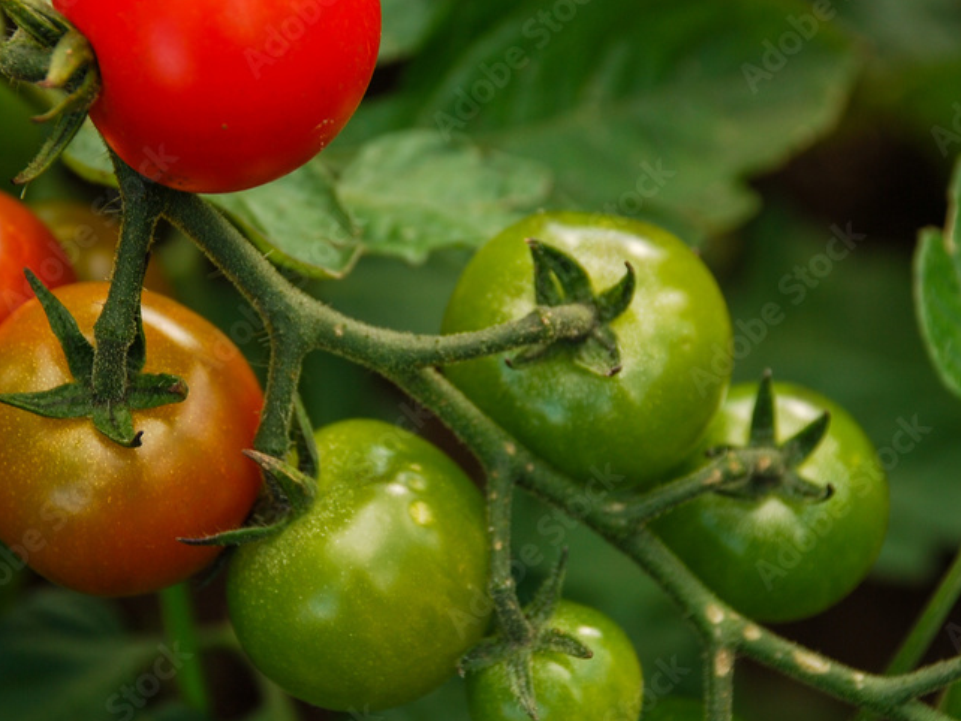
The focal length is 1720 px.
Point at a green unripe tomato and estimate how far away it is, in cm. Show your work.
Pixel: (647, 338)
Endpoints: (482, 249), (698, 434)
Size in pixels = sqrt((698 - 482)^2 + (434 - 249)^2) = 284 px
True size ≈ 3.1 cm
Depth = focal length * true size / size in pixels = 1720 * 3.1 / 284 = 18.8 cm
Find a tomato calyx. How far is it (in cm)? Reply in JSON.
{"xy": [44, 62], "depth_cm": 15.6}
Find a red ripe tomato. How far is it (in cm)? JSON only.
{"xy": [216, 11], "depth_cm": 15.8}
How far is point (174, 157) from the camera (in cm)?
16.1
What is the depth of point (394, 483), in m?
0.18
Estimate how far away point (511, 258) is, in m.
0.19
